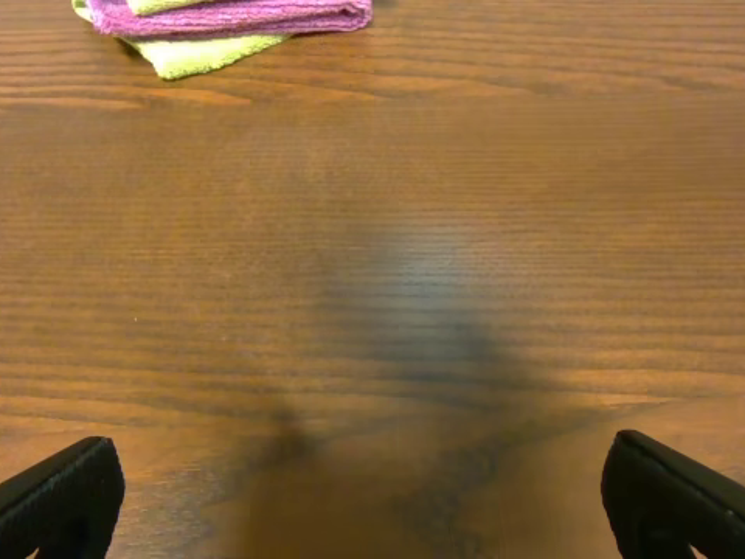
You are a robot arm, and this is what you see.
Distance of the magenta-pink cloth seen at (171, 24) from the gripper fingertips? No need to be exact. Reply in plain English. Measured at the fingertips, my distance to the magenta-pink cloth seen at (171, 24) is 11 inches.
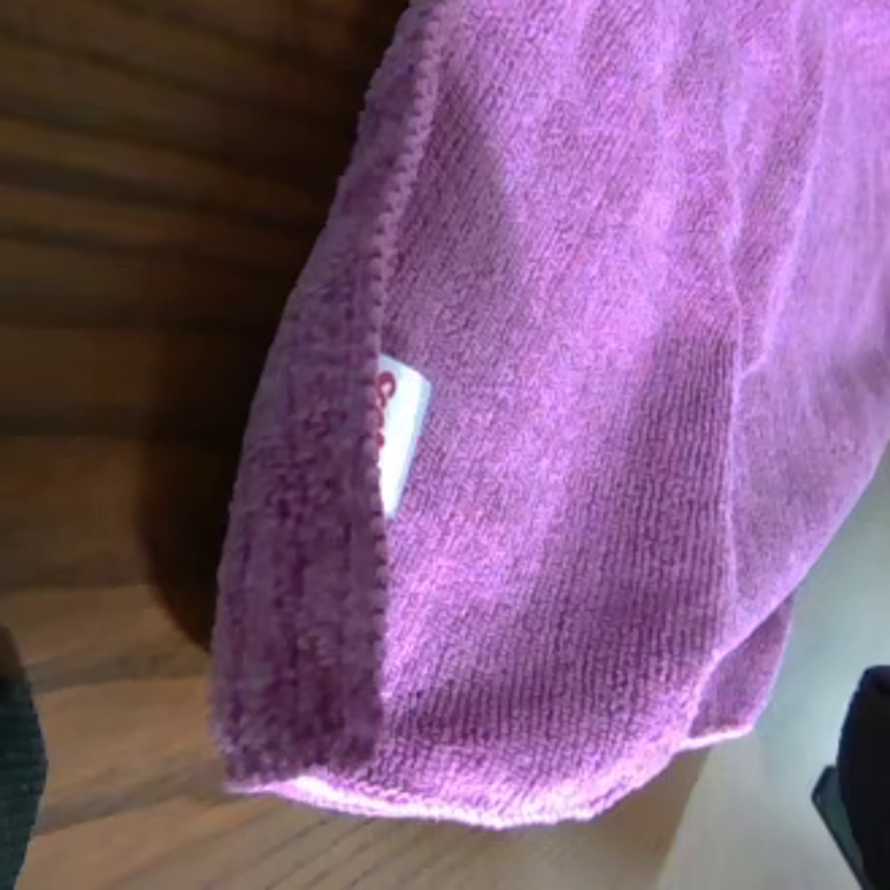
Distance of the magenta-pink cloth seen at (647, 231) from the gripper fingertips? No need to be exact. Reply in plain English. Measured at the fingertips, my distance to the magenta-pink cloth seen at (647, 231) is 5 inches.
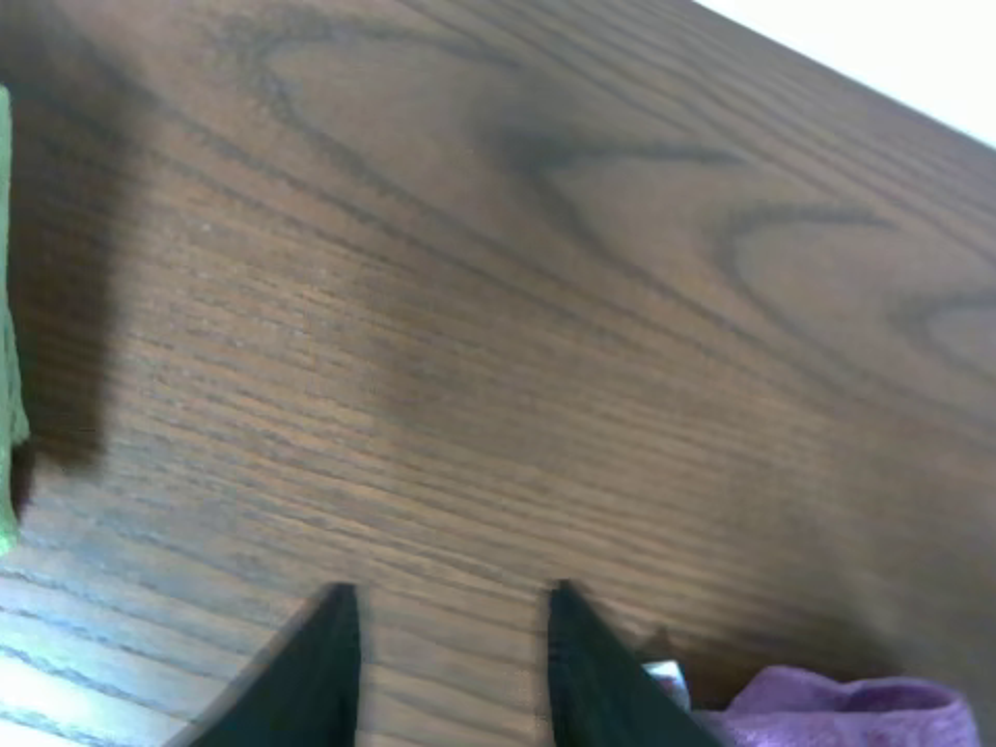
Distance of the magenta-pink cloth seen at (797, 708) from the gripper fingertips? No need to be exact. Reply in plain English. Measured at the fingertips, my distance to the magenta-pink cloth seen at (797, 708) is 8 inches.
